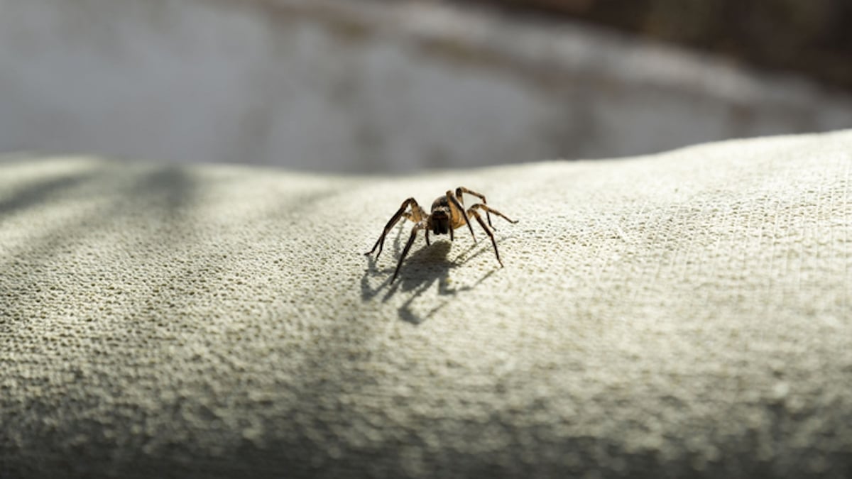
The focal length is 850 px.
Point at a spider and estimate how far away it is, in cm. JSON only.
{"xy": [440, 221], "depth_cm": 11.9}
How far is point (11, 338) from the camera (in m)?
0.107
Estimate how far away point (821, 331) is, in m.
0.089
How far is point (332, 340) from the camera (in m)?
0.100
